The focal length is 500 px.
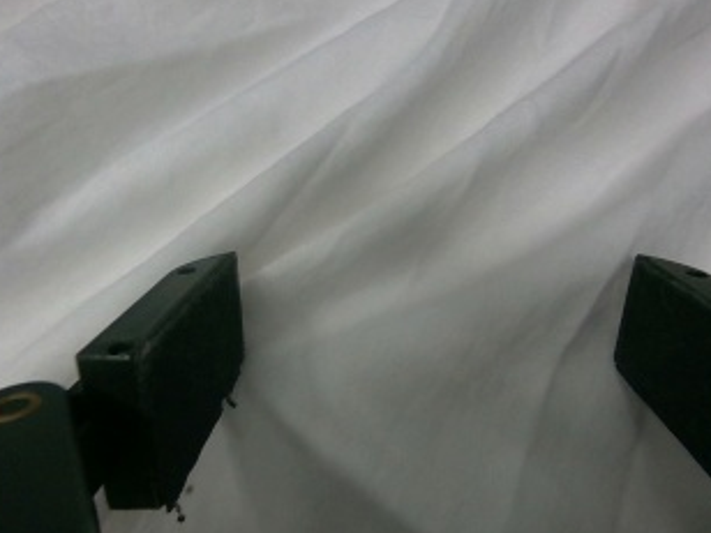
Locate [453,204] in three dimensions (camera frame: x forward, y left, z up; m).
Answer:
(0.145, -0.029, 0.018)

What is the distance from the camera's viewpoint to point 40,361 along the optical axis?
13.1 centimetres

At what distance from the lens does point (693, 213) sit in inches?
5.59

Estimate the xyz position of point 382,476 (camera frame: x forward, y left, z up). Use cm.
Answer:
(10.1, -0.5, -4.2)

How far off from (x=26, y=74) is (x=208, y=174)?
2.65 inches

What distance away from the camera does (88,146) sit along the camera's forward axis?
0.15 metres

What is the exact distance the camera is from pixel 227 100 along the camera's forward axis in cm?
15.7

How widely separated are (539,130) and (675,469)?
9.8 cm

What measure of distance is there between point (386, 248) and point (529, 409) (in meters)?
0.06

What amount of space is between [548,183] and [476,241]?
0.096 ft

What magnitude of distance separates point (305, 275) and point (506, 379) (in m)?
0.06

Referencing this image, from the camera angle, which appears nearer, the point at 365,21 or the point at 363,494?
the point at 363,494

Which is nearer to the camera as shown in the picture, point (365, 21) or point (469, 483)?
point (469, 483)

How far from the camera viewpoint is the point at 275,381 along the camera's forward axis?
11.2cm

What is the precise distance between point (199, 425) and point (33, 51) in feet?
0.47

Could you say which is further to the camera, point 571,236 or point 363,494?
point 571,236

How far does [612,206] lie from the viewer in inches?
5.61

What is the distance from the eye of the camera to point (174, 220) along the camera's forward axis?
5.78 inches

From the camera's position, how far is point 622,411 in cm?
11.6

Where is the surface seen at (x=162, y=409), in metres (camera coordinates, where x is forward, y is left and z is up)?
(0.072, 0.027, -0.020)

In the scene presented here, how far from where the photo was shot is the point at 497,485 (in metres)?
0.12
